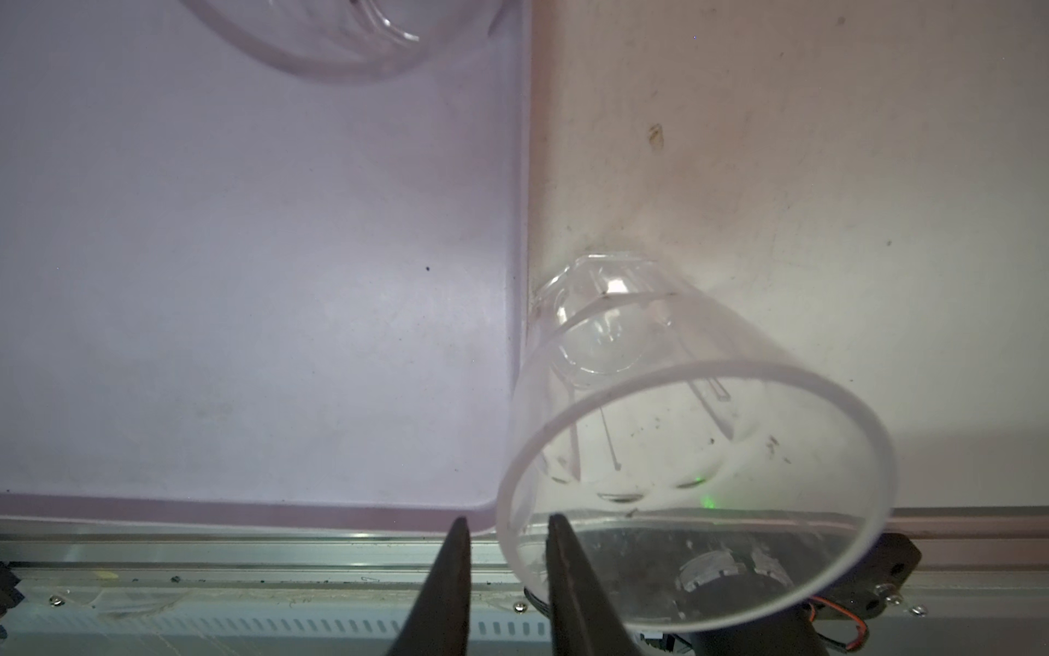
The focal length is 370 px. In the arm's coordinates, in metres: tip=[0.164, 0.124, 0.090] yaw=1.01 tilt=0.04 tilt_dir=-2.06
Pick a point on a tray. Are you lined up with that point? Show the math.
Tray: at (264, 242)
Where the gripper would land: (518, 359)
Gap right in the image ≈ -0.105 m
Gap up in the image ≈ 0.049 m
Image right, in the arm's axes = (cos(yaw), sin(yaw)) = (cos(1.01), sin(1.01)) = (0.532, 0.847)
Image up, in the arm's axes = (-sin(yaw), cos(yaw)) = (-0.847, 0.532)
Move = gap right * image right + gap up * image up = -0.105 * (0.532, 0.847) + 0.049 * (-0.847, 0.532) = (-0.097, -0.063) m
Target = tip + move = (0.164, 0.124) + (-0.097, -0.063) = (0.067, 0.061) m
Distance to move = sqrt((-0.097)^2 + (-0.063)^2) = 0.116 m
Lined up (within 0.02 m)? 0.116 >= 0.02, so no
